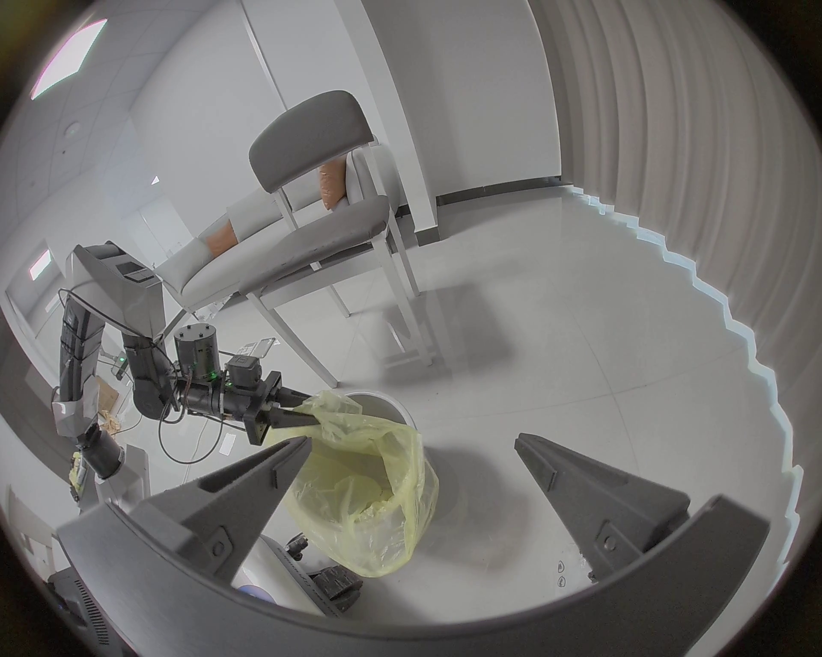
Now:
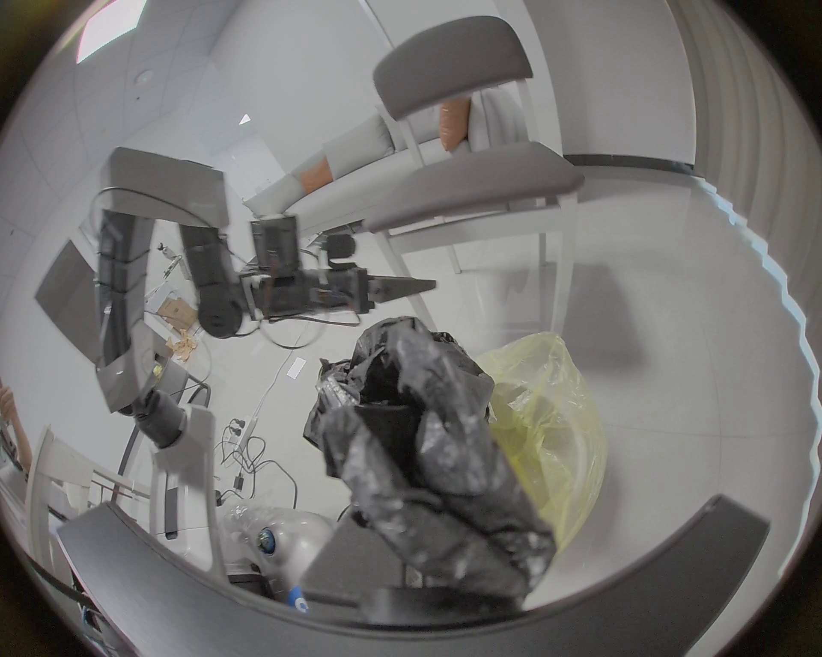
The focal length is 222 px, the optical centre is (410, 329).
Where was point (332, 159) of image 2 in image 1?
[235, 222]
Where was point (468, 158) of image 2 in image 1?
[323, 220]
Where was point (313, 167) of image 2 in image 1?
[218, 230]
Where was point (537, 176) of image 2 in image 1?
[348, 230]
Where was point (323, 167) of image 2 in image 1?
[228, 230]
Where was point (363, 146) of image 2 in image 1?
[263, 209]
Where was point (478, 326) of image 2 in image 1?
[363, 360]
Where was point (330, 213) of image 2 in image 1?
[235, 276]
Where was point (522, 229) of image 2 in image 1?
[351, 272]
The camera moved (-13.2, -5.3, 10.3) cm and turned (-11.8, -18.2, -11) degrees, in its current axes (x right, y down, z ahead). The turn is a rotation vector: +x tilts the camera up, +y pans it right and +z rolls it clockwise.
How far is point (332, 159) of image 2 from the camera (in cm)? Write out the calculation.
Same point in image 1: (235, 222)
Lens distortion: too large to triangulate
Depth by eye ≈ 162.5 cm
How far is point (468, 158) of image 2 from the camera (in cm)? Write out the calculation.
Same point in image 1: (323, 220)
Lens distortion: too large to triangulate
Depth by eye ≈ 43.6 cm
